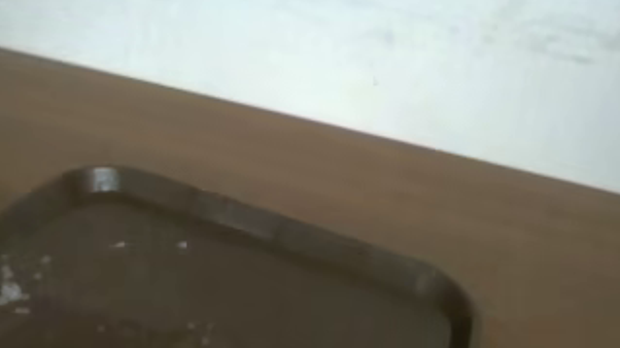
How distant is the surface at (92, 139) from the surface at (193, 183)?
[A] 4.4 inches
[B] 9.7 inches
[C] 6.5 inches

[A]

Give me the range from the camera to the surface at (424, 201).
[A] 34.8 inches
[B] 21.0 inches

[B]

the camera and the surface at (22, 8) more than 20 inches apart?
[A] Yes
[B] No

[A]

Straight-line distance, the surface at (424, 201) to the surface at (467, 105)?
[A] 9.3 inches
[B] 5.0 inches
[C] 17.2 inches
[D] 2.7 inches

[B]

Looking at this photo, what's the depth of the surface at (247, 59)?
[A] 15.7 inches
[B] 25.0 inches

[B]

